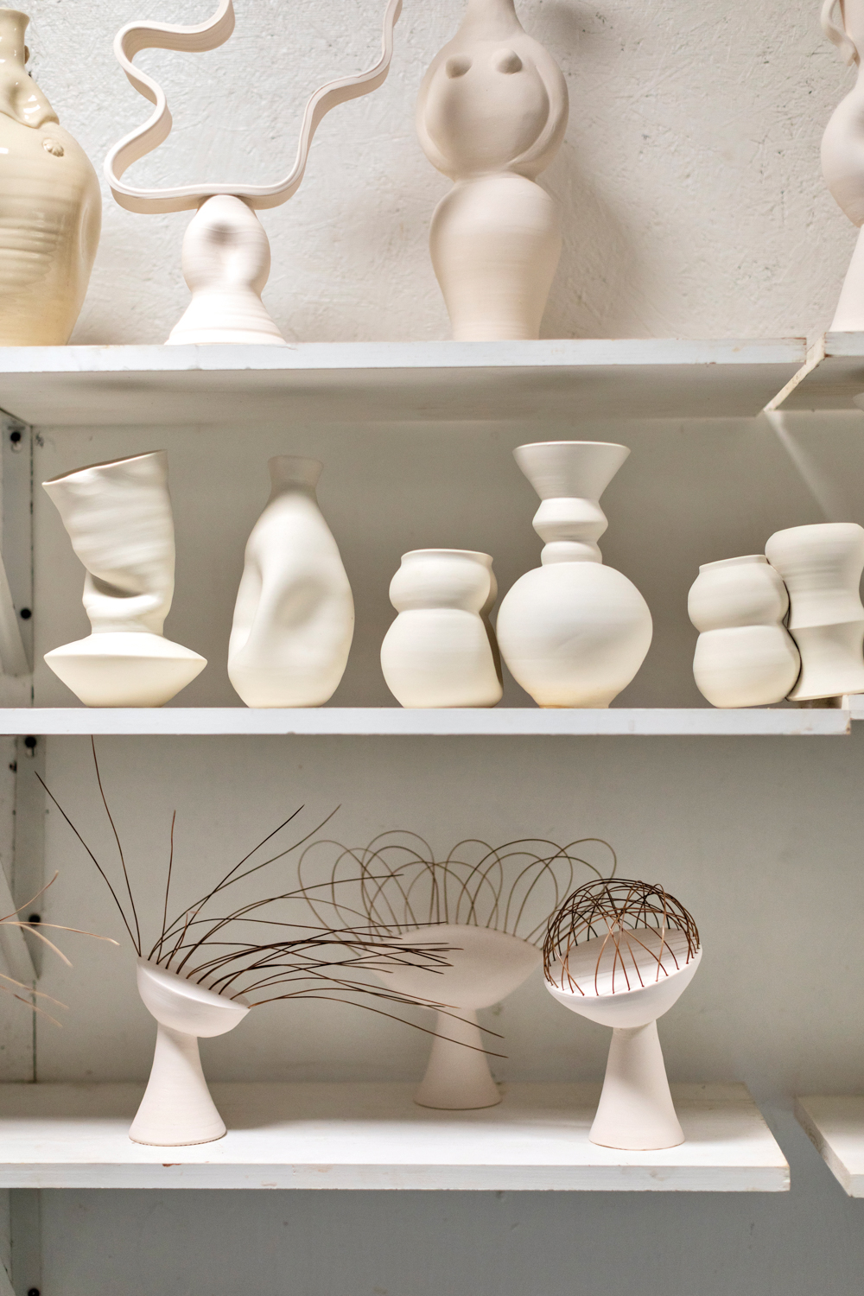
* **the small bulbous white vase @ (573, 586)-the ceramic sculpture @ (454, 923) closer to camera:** The small bulbous white vase
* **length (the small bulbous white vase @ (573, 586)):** 0.21 m
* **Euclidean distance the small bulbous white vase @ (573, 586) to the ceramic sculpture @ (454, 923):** 0.36 m
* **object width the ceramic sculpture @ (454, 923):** 0.25 m
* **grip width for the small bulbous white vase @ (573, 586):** 0.10 m
